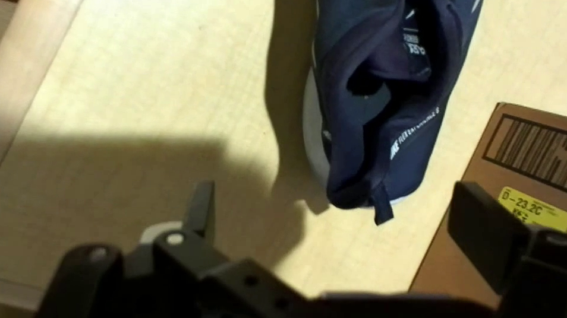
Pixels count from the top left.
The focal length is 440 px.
Q: If I'm looking through this camera, how far away is the yellow sticker at x=534, y=209? [meters] No need to be exact. Leave out the unit.
A: 0.32
Q: depth of the barcode at x=544, y=152
[meters] No need to be exact. Leave out the unit.
A: 0.32
Q: Please report the distance between the lens and point x=463, y=108. [meters] No need to be exact. Leave out the unit.
A: 0.35
Q: Does the navy shoe at x=388, y=69 fall at a range of less than 0.09 m from the camera?
A: Nope.
